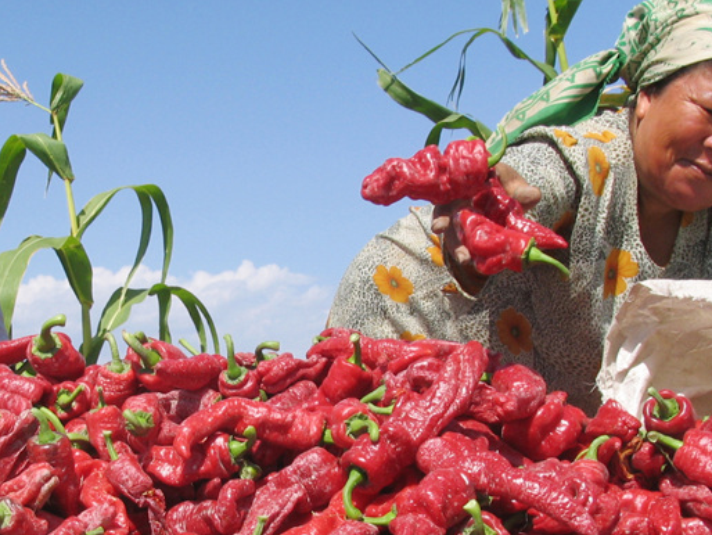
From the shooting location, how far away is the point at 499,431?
2255mm

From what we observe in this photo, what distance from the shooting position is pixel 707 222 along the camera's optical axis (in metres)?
4.03

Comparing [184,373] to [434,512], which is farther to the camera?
[184,373]

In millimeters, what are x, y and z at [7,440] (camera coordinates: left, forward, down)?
(668, 1903, 329)

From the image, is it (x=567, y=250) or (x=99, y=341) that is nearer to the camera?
(x=567, y=250)

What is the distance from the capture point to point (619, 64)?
155 inches

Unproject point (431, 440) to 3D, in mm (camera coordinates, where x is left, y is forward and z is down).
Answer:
(-143, 1986, 332)

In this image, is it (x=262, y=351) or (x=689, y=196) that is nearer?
(x=262, y=351)

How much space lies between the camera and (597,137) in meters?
3.74

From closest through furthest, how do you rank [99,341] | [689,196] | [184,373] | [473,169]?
1. [184,373]
2. [473,169]
3. [689,196]
4. [99,341]

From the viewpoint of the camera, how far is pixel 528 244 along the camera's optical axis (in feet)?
8.99

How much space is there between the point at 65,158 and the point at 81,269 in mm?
609

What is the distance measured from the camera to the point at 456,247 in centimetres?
293

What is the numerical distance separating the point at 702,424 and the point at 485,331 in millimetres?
1416

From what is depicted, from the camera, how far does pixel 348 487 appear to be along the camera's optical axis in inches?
76.2

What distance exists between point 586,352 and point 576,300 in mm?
232

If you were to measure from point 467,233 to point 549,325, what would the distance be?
1.17m

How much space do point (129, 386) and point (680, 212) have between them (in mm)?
2385

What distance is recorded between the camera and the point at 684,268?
400cm

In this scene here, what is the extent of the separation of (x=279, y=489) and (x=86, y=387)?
2.02ft

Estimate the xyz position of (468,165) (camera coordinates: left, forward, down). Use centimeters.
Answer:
(-28, 273, -25)

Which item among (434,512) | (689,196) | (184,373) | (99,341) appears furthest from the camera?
(99,341)

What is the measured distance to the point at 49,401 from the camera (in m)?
2.31
